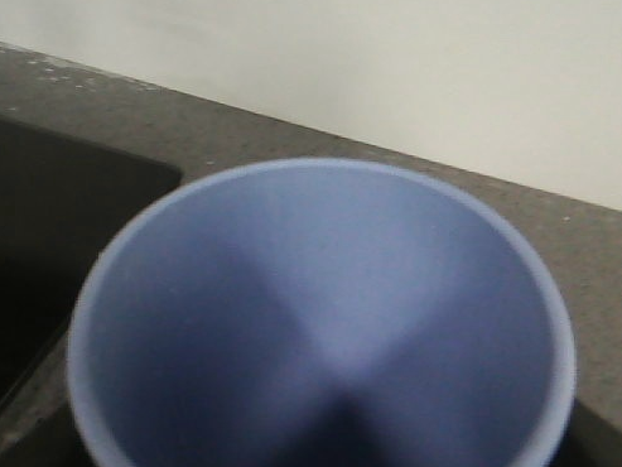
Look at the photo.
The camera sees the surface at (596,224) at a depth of 0.425 meters.
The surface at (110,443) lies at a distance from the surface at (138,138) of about 0.350 meters.
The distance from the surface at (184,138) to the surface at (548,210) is 0.253 meters.
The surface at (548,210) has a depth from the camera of 0.427 meters.
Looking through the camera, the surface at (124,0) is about 0.438 meters away.
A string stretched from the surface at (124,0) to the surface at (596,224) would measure 0.362 meters.
